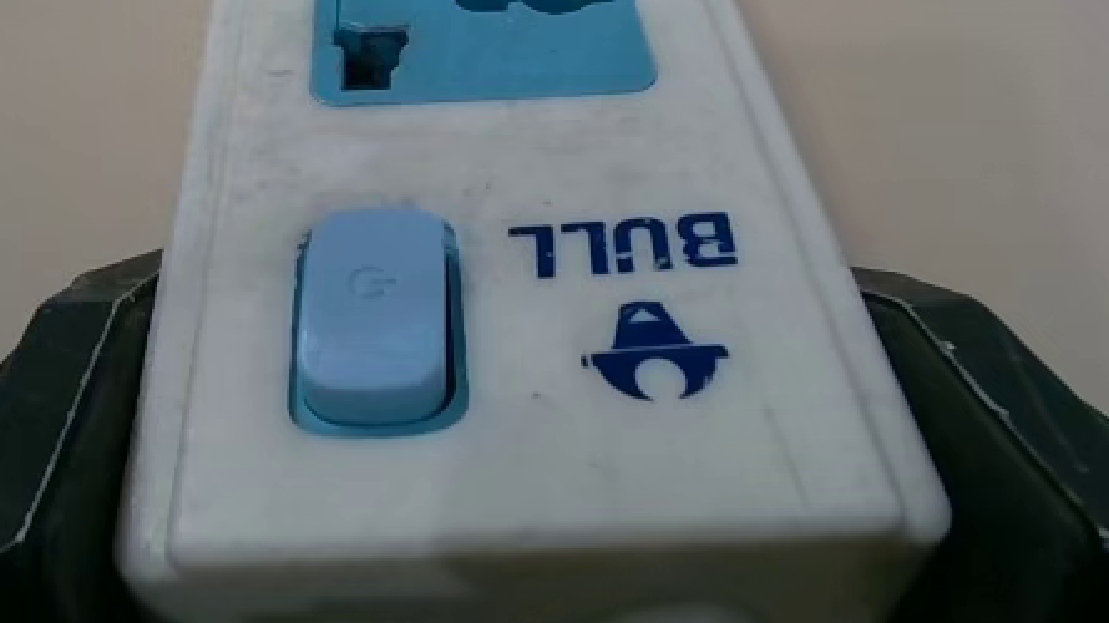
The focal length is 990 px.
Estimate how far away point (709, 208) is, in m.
0.077
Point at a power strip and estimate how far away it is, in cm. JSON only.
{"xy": [524, 412], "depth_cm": 6.6}
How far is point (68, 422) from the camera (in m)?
0.065
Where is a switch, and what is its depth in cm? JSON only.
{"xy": [375, 352], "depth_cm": 6.7}
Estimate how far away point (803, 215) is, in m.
0.077
